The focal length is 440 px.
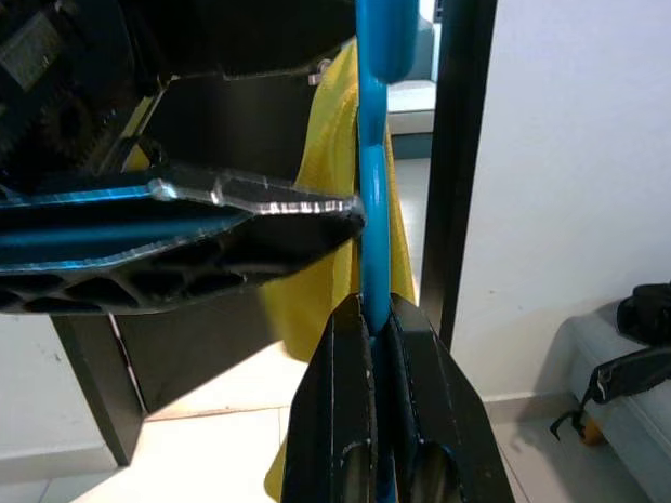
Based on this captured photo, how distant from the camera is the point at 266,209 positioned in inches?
3.01

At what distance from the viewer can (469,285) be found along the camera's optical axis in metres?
0.920

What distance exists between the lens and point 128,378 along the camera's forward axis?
1.031m

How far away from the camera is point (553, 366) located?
1.016m

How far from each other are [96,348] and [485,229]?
0.847 meters

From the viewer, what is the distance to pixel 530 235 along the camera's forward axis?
0.885m

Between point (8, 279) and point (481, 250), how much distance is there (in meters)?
0.889

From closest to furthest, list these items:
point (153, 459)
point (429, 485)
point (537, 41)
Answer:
point (429, 485), point (537, 41), point (153, 459)

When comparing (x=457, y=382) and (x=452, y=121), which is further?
(x=452, y=121)

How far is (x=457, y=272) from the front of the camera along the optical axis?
2.978 feet

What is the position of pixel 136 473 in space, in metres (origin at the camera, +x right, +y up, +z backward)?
(-0.458, -0.511, -0.999)

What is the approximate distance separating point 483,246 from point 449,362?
33.89 inches

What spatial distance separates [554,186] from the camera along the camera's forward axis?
2.785 feet

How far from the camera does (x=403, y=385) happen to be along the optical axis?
7.4 centimetres

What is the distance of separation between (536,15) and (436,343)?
83.4 centimetres

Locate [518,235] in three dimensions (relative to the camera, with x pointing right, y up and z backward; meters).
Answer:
(0.374, 0.033, -0.884)

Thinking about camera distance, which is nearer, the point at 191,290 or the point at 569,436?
the point at 191,290

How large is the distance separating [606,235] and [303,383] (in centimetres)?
99.4

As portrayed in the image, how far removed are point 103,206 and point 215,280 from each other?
2.4cm

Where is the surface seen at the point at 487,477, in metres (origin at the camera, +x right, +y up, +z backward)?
(0.021, -0.032, -0.061)

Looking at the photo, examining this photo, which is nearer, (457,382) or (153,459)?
(457,382)

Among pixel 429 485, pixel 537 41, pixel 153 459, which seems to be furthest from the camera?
pixel 153 459

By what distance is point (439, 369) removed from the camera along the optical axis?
75mm
